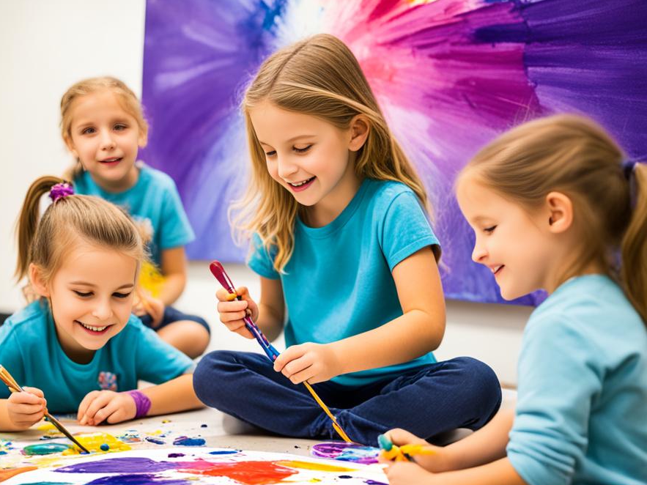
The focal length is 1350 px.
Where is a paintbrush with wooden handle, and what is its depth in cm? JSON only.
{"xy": [48, 415], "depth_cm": 191.4}
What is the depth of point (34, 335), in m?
2.109
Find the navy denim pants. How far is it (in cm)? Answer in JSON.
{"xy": [352, 406], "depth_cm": 207.8}
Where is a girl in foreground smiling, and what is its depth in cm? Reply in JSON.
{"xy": [77, 323], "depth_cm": 207.9}
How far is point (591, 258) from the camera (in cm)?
151.5
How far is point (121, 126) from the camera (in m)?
2.546
